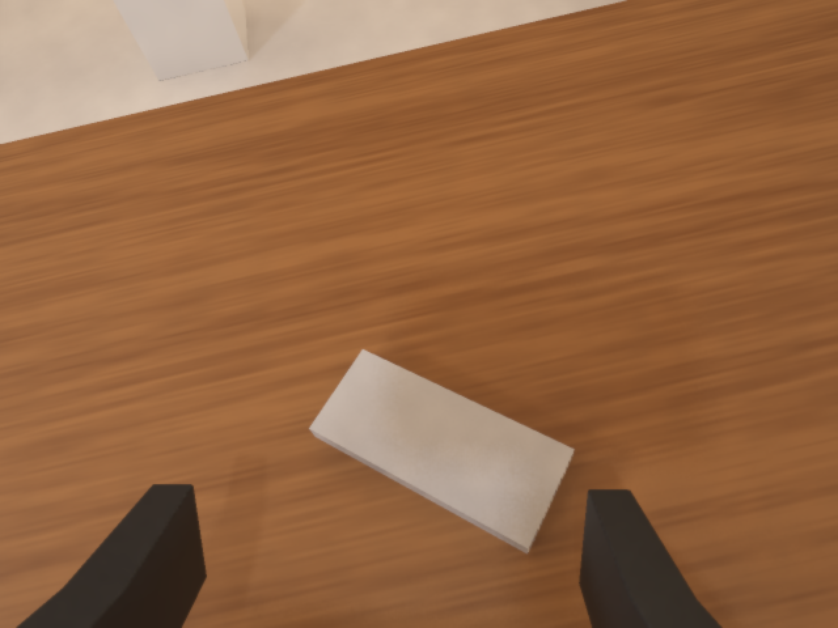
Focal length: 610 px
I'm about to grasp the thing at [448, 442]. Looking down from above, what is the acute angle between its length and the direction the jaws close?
29 degrees

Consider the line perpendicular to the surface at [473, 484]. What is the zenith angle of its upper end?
0 degrees

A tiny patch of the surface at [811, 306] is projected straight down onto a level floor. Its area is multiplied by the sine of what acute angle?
90 degrees

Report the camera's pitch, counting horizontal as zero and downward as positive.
58 degrees

